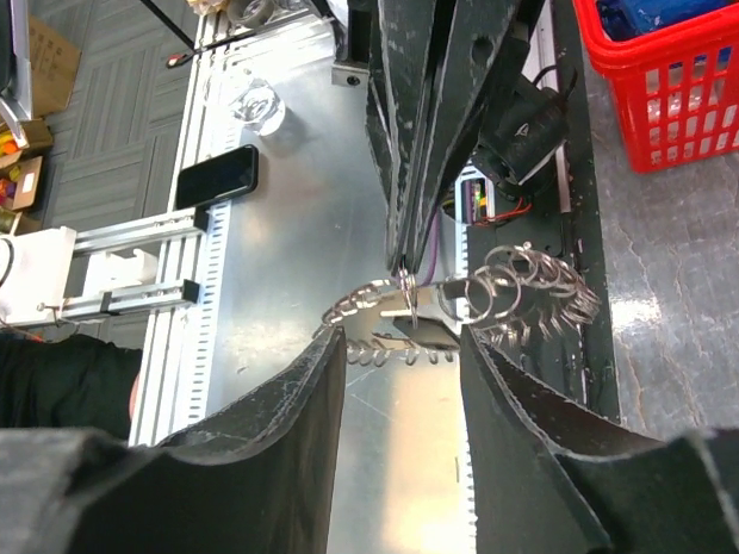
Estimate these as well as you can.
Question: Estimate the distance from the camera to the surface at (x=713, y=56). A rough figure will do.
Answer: 33 cm.

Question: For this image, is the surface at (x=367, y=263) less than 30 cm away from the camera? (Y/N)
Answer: N.

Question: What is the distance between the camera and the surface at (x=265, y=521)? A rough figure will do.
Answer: 7 cm.

